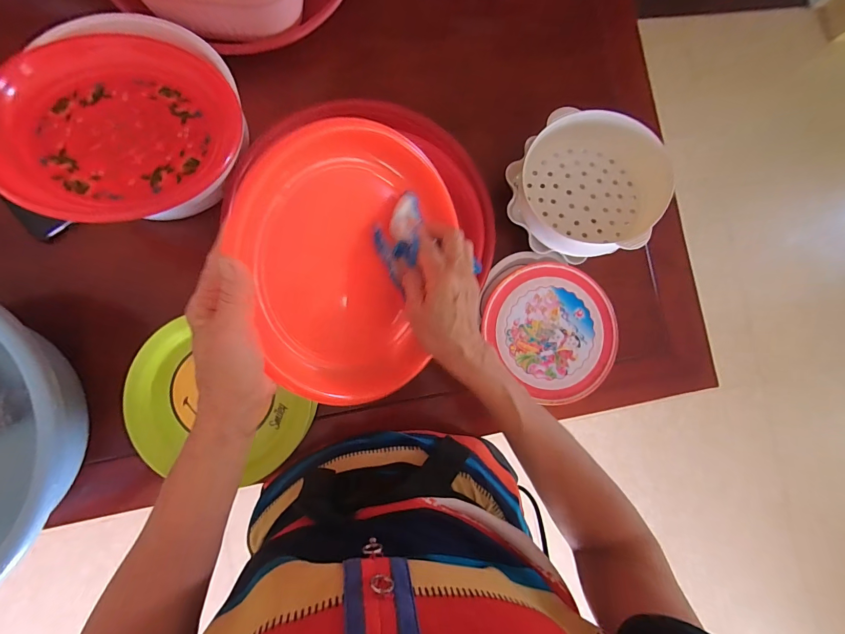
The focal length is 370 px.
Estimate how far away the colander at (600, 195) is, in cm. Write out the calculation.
Opposite edges: (505, 179), (673, 179)
True size ≈ 20.7 cm
Apparent size = 673 − 505 = 168 px
Depth = focal length × true size ÷ apparent size = 370 × 20.7 ÷ 168 = 45.6 cm
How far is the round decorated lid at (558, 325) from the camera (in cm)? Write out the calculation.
Opposite edges: (550, 261), (550, 406)
True size ≈ 18.1 cm
Apparent size = 406 − 261 = 145 px
Depth = focal length × true size ÷ apparent size = 370 × 18.1 ÷ 145 = 46.2 cm
